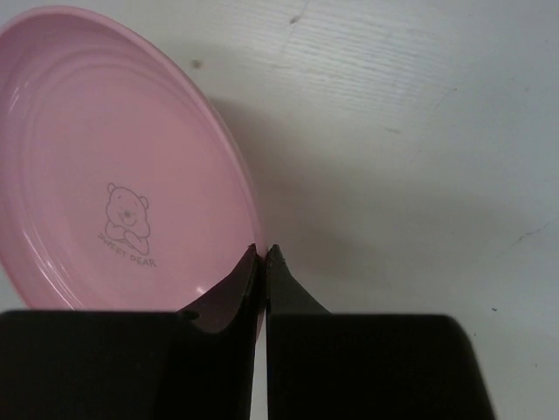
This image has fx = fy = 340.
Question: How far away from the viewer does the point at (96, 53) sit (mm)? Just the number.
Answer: 158

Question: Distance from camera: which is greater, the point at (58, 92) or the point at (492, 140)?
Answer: point at (492, 140)

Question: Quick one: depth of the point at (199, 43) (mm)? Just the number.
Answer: 232

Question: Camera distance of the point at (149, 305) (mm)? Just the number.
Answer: 197

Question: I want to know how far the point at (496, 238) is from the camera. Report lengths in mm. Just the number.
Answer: 225

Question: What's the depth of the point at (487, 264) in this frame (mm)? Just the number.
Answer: 230

